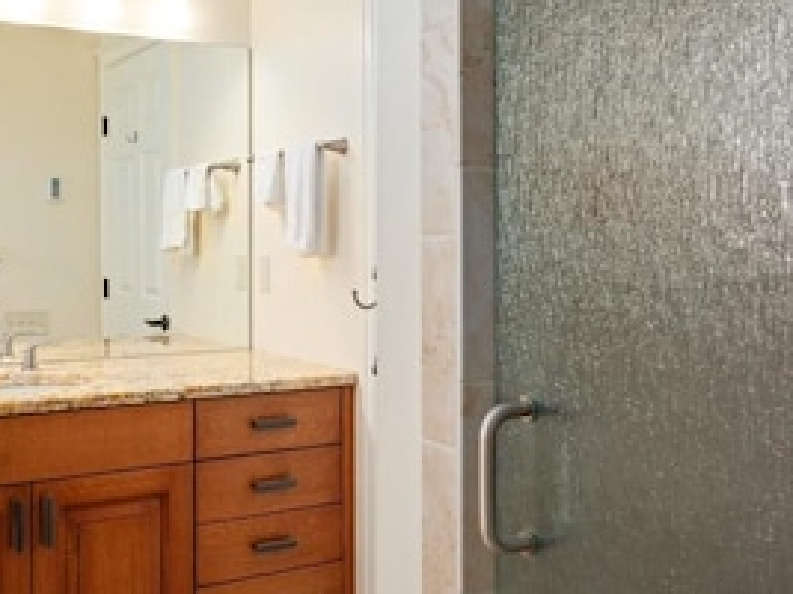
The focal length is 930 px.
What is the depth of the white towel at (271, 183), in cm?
278.1
